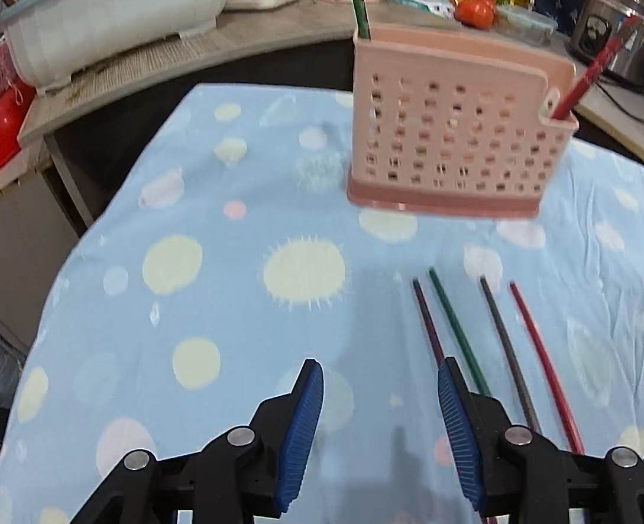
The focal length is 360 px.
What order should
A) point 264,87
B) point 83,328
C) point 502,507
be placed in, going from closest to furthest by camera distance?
point 502,507
point 83,328
point 264,87

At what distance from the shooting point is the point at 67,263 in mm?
281

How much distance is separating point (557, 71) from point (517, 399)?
274 mm

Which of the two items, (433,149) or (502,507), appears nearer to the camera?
(502,507)

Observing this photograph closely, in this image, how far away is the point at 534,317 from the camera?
23.6 centimetres

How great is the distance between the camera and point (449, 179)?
11.14 inches

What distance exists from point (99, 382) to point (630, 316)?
421 mm

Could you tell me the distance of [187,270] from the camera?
27.1 centimetres

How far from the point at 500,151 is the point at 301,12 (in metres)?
0.56

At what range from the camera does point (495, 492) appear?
0.190 ft

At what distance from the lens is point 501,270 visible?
265mm

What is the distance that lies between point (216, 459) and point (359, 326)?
17.8cm

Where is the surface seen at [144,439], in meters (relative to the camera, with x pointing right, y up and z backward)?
(-0.116, -0.107, -0.190)

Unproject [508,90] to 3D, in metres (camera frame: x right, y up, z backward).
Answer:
(0.125, 0.123, -0.210)

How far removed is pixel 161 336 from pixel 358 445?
151mm

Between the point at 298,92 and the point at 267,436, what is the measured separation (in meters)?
0.43

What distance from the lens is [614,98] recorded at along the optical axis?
499mm

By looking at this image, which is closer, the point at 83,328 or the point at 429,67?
the point at 429,67

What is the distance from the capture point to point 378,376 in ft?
0.72

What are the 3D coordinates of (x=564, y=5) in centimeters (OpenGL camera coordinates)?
(76.3, 88.6, -79.1)

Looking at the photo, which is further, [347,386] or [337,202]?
[337,202]

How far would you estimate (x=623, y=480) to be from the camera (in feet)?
0.15

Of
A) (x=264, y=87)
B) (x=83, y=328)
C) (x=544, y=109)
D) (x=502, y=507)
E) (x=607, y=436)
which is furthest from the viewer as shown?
(x=264, y=87)
